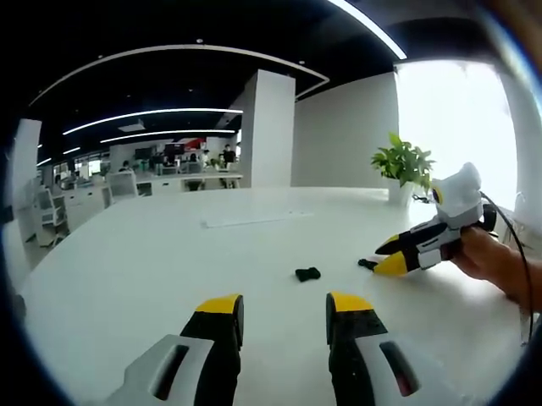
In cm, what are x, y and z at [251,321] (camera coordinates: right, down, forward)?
(-2.6, 10.3, 14.8)

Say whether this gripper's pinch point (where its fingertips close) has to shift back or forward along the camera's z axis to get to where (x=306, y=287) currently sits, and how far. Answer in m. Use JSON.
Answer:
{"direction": "forward", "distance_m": 0.080}

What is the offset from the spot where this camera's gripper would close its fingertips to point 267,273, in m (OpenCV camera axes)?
(-0.013, 0.030, 0.107)

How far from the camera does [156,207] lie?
538mm

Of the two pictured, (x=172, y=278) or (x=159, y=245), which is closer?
(x=172, y=278)

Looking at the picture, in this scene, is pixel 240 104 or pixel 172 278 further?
pixel 240 104

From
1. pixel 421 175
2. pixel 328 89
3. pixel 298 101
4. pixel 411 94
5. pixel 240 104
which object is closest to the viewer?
pixel 421 175

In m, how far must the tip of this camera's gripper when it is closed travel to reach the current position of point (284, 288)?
0.087

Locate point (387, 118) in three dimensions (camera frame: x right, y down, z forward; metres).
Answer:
(1.479, -1.293, 1.876)

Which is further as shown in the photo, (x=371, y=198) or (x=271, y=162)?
(x=271, y=162)

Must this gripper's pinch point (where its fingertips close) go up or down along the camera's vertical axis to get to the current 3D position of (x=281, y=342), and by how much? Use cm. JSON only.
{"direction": "down", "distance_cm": 6.0}

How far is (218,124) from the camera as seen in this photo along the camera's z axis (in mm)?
4986

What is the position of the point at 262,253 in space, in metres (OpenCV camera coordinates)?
(-0.027, 0.065, 0.286)

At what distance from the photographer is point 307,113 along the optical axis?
3.149m

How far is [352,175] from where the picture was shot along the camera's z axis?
8.348 feet

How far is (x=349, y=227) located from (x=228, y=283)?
33.3cm

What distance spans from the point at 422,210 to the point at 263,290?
89.1 centimetres

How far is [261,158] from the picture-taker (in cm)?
262.0

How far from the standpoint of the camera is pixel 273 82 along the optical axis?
89.50 inches

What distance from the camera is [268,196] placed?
0.770m

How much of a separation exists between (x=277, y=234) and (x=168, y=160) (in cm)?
483.1

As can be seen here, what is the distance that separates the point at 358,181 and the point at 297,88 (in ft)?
7.093

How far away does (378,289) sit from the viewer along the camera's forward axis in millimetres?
190

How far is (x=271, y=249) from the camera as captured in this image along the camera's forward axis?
0.299 metres

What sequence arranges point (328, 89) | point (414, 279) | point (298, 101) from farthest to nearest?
point (298, 101)
point (328, 89)
point (414, 279)

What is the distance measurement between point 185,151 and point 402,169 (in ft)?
15.734

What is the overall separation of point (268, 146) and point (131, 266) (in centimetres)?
265.0
